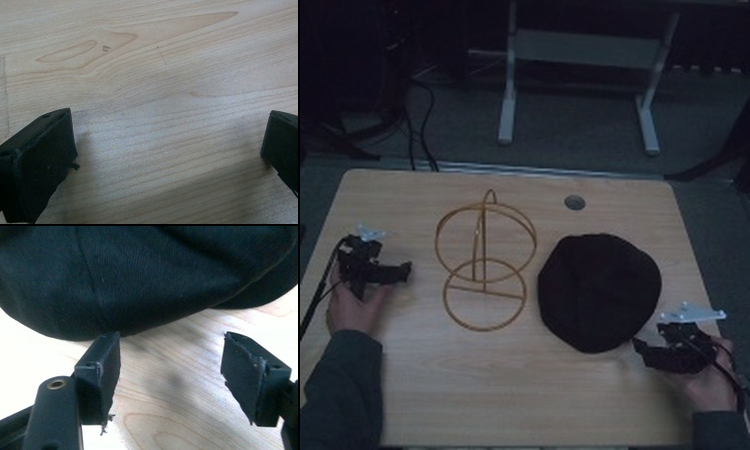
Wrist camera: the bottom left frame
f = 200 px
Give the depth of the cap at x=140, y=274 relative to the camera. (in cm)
9.9
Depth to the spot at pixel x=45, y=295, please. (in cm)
10.9
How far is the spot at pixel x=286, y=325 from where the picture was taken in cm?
15.3
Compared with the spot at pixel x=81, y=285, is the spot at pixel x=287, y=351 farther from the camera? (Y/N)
Y
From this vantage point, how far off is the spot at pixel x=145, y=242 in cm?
9.6
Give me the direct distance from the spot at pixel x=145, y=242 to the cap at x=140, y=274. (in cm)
1.5
